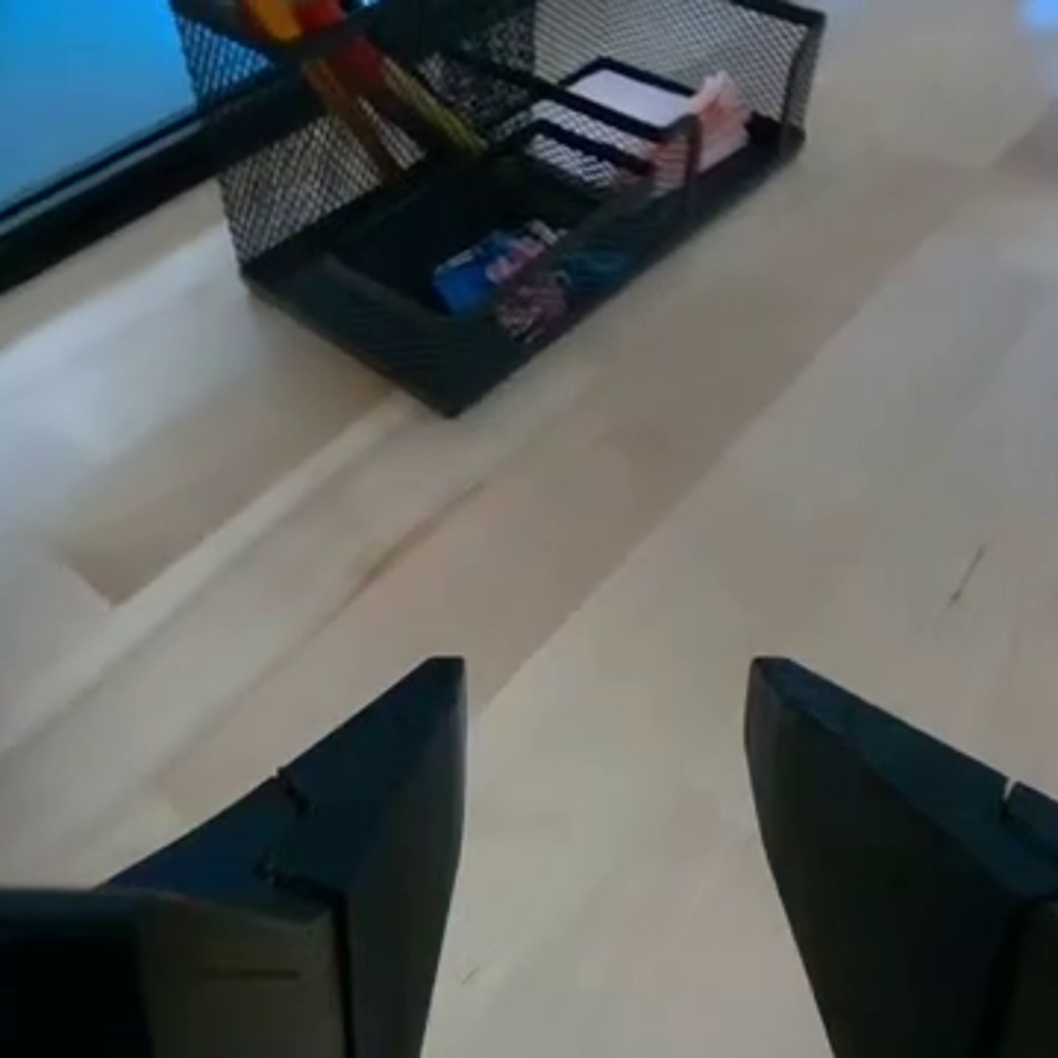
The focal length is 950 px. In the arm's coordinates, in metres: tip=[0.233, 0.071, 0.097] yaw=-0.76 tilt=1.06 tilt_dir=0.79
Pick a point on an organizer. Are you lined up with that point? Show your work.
Organizer: pixel (345, 230)
Where the gripper would land, going straight down: (527, 983)
Error right in the image ≈ -0.060 m
Error up in the image ≈ 0.240 m
Image right, in the arm's axes = (cos(yaw), sin(yaw)) = (cos(-0.76), sin(-0.76)) = (0.725, -0.689)
Image up, in the arm's axes = (-sin(yaw), cos(yaw)) = (0.689, 0.725)
Move = error right × image right + error up × image up = -0.060 × (0.725, -0.689) + 0.240 × (0.689, 0.725) = (0.122, 0.215) m
New position = tip + move = (0.233, 0.071) + (0.122, 0.215) = (0.355, 0.286) m
Distance to move = √(0.122² + 0.215²) = 0.247 m
Lined up (within 0.02 m)? 0.247 ≥ 0.02, so no
